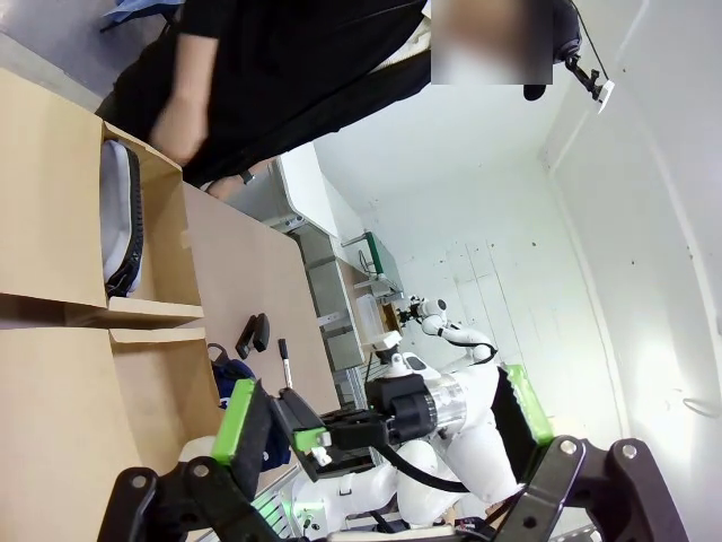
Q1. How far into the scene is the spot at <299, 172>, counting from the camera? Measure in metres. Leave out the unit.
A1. 1.59

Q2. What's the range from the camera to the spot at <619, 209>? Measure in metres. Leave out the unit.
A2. 2.48

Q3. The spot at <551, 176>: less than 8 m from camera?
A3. Yep

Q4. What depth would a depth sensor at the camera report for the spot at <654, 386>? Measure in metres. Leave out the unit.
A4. 2.41

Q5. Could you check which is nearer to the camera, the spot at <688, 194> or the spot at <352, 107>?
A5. spot at <352, 107>

